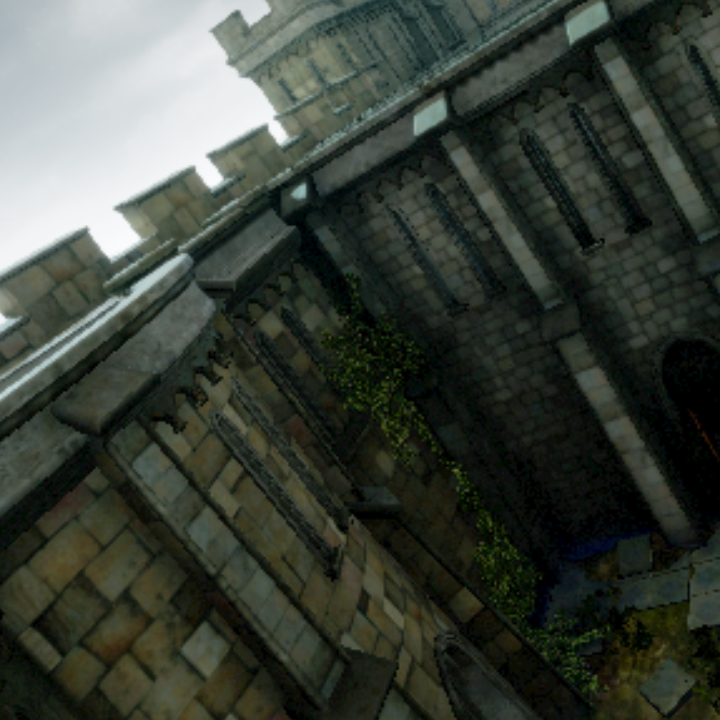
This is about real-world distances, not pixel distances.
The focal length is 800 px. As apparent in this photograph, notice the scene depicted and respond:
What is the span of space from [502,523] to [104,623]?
35.1ft

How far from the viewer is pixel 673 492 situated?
15.4 meters

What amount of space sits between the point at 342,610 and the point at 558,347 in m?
6.83

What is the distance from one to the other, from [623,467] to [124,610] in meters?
10.2

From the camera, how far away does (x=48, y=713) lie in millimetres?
7680

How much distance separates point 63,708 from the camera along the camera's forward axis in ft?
26.2

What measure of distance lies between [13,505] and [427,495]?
391 inches

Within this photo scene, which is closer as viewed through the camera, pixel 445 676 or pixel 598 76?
pixel 445 676

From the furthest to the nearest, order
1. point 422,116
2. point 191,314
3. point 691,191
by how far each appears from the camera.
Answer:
point 422,116
point 691,191
point 191,314

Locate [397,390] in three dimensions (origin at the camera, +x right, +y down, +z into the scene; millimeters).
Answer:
(877, 552, 17027)

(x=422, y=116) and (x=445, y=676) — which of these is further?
(x=422, y=116)

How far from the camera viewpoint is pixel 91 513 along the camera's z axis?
28.2 feet

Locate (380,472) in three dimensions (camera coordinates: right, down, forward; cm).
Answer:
(49, 209, 1594)

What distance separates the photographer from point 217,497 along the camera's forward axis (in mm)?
9737

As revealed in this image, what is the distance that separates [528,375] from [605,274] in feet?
9.37

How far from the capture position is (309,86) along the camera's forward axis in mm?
30876

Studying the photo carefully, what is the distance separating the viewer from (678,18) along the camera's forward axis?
38.7ft

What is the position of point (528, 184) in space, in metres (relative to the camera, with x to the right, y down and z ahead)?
(3.15, -3.29, 14.36)

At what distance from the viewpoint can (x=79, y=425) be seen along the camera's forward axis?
323 inches

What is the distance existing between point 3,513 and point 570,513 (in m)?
12.7

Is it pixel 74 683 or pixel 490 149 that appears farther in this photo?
pixel 490 149

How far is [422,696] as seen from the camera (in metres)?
11.1

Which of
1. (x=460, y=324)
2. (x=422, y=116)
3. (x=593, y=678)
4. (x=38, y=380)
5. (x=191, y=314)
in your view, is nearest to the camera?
(x=38, y=380)
